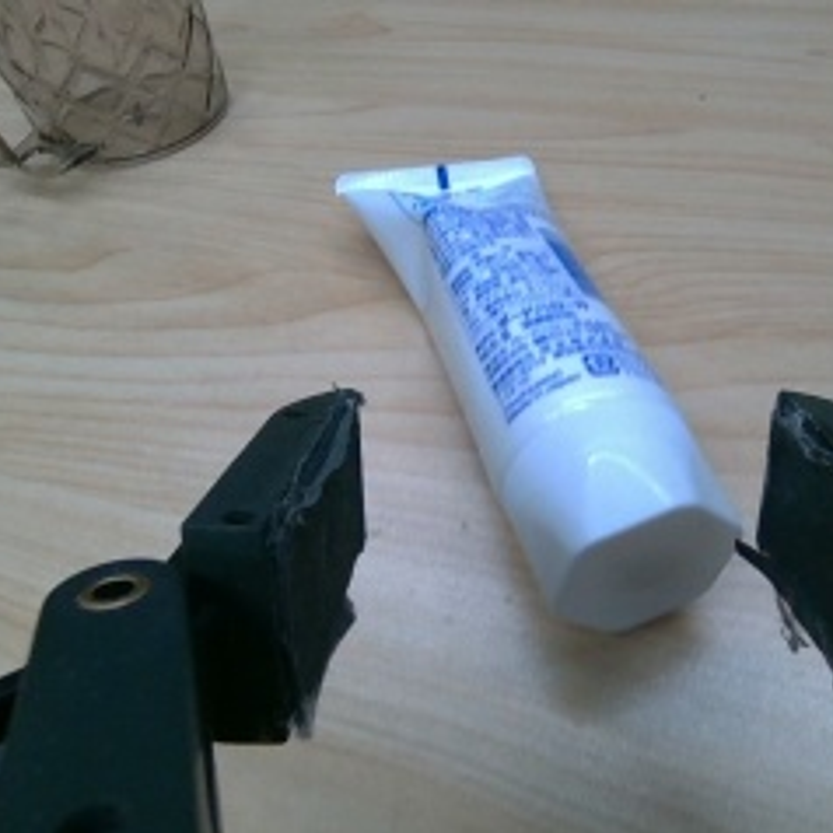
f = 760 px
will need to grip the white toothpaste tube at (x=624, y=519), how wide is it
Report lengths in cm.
Best guess: 4 cm.
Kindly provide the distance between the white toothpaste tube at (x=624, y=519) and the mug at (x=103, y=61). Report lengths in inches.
My estimate is 9 in.
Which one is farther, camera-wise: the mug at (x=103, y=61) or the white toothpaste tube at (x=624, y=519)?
I think the mug.
